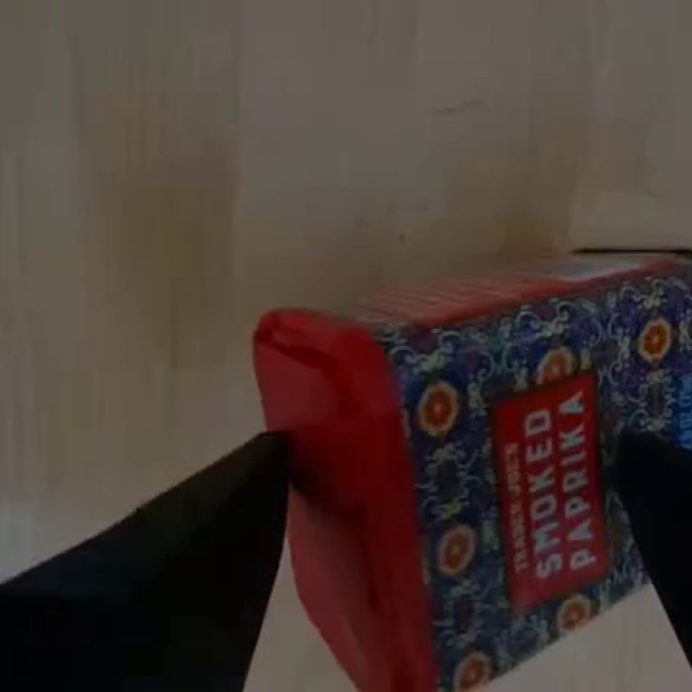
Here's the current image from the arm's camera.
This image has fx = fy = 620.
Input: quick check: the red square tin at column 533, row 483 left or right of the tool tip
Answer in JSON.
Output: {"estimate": "right"}
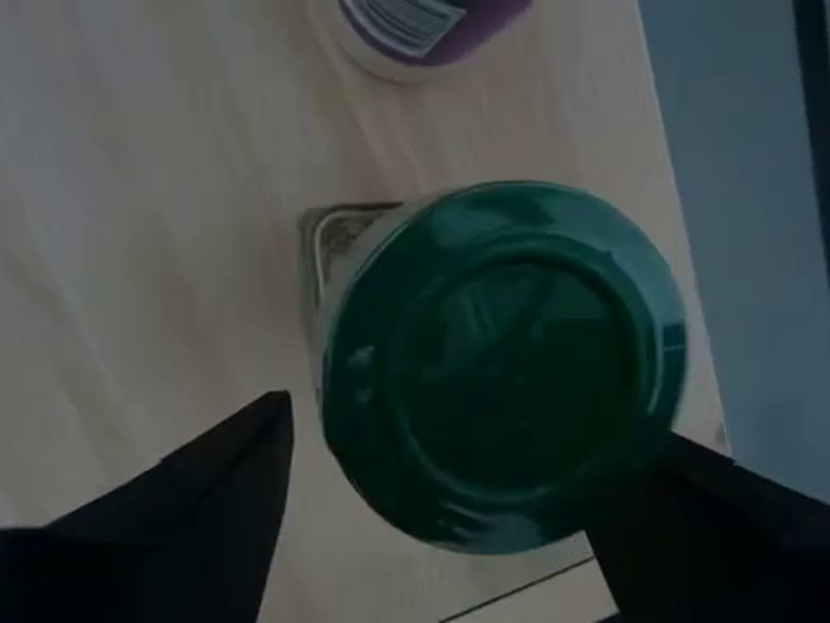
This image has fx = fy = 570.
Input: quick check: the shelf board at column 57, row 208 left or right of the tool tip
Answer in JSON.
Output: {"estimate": "left"}
